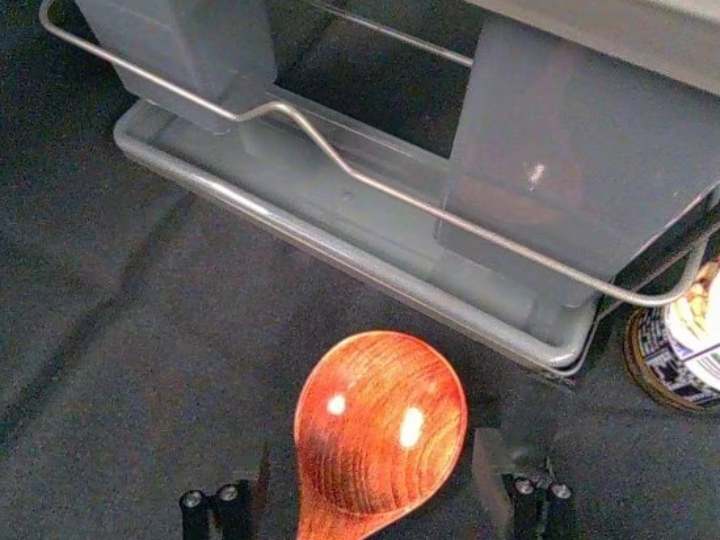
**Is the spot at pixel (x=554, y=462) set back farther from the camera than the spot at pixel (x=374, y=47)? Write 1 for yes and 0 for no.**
0

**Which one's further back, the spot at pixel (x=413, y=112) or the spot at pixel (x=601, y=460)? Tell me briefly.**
Farther: the spot at pixel (x=413, y=112)

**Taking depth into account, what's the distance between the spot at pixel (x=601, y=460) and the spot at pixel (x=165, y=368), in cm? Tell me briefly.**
About 18 cm.

